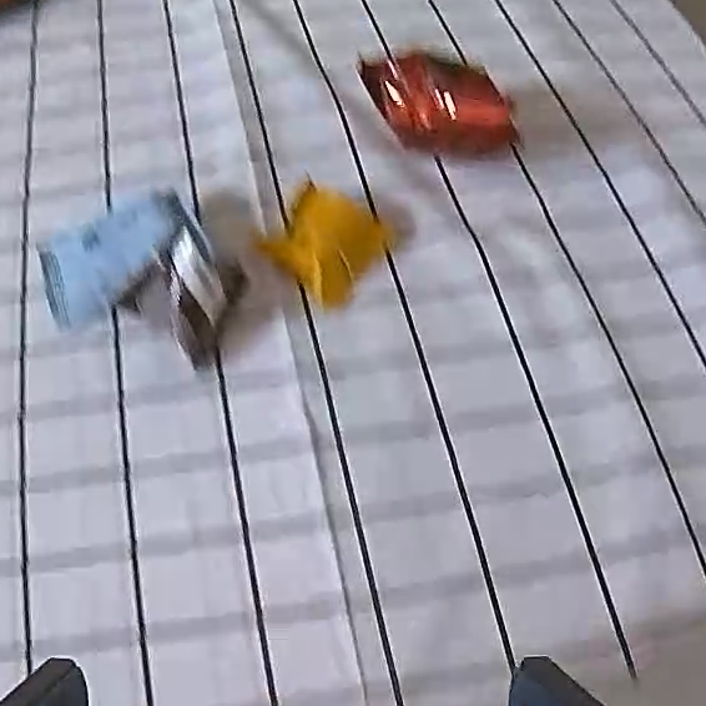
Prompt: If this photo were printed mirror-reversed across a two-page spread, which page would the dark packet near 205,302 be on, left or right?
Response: Right

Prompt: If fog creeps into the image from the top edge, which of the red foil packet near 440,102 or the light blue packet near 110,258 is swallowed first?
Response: The red foil packet

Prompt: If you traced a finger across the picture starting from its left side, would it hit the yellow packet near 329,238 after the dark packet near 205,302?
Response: Yes

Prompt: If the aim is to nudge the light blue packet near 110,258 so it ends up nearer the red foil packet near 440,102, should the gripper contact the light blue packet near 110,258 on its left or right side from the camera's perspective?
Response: Left

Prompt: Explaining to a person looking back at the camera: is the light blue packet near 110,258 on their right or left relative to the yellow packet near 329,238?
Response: Right

